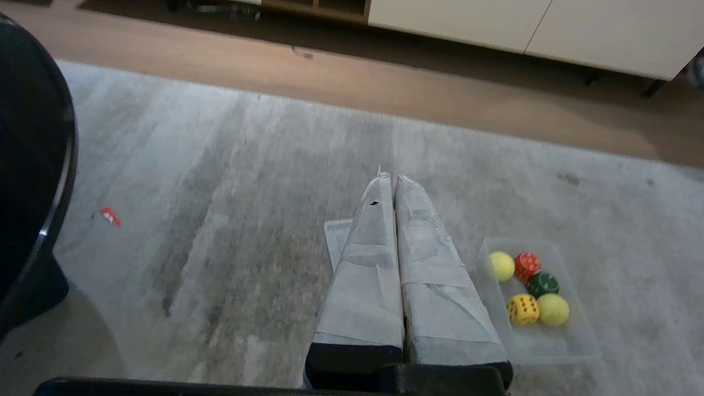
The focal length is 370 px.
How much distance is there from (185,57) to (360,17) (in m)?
0.611

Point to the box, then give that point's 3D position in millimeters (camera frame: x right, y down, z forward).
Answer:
(540,348), at (392, 314, 761)

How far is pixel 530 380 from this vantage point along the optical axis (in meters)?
0.718

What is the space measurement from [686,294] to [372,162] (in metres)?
0.856

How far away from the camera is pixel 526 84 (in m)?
1.437

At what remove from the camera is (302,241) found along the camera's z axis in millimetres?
852

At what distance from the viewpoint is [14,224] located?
1.089ft

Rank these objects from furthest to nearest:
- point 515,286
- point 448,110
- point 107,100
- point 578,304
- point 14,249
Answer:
point 448,110
point 107,100
point 515,286
point 578,304
point 14,249

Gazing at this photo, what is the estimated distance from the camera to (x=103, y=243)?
78.3 centimetres

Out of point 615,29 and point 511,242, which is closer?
point 511,242

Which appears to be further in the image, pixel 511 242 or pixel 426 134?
pixel 426 134

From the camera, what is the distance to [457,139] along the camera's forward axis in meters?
1.160

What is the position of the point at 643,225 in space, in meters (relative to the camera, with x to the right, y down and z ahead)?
(0.822, 0.078, 1.030)

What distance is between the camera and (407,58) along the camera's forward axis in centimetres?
142.7

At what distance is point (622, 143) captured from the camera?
4.202 ft

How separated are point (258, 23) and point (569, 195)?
4.112 feet

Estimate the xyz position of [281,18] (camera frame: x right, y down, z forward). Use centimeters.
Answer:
(-28.4, -71.5, 149.4)

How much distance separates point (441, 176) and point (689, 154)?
976 millimetres
